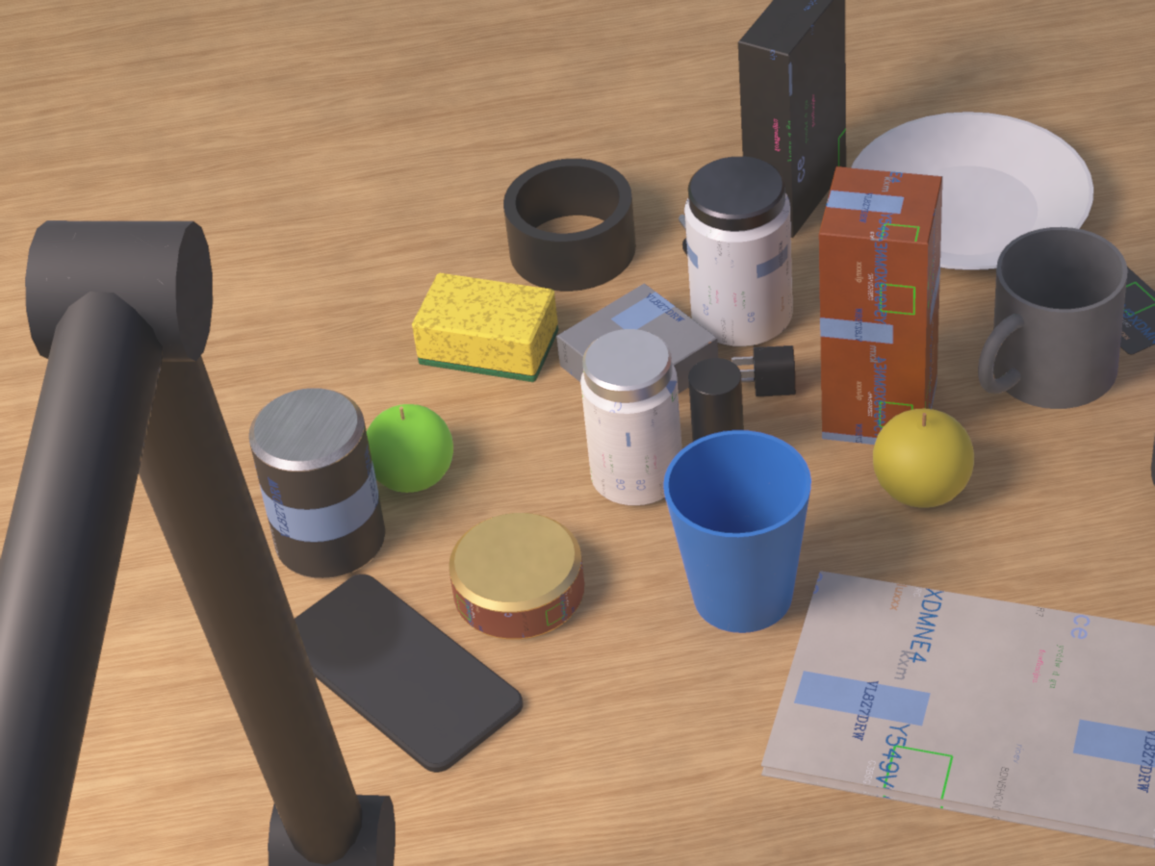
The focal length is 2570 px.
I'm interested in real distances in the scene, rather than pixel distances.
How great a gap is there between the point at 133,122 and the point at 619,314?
48.7 cm

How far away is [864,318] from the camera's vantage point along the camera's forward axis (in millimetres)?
1650

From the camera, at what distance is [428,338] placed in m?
1.80

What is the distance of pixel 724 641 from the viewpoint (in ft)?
5.31

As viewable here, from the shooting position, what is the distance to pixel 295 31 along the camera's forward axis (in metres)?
2.12

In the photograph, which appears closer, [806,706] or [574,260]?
[806,706]

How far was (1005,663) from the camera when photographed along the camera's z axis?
62.02 inches

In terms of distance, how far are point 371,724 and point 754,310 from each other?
1.340 ft

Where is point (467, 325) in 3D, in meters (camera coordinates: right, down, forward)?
(-0.077, -0.075, 1.787)

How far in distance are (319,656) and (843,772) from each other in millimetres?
342

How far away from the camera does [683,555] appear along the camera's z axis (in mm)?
1593

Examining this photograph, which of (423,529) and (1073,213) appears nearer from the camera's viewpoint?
(423,529)

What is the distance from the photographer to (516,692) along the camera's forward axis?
1.59 meters

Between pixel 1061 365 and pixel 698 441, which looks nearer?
pixel 698 441

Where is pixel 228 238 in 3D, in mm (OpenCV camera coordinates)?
(-263, -147, 1936)

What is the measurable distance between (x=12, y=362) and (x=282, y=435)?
32.6 cm

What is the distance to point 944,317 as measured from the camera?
1813 millimetres

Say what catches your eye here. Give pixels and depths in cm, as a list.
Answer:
- plate [988,179]: 190.9 cm
- phone [404,674]: 161.0 cm
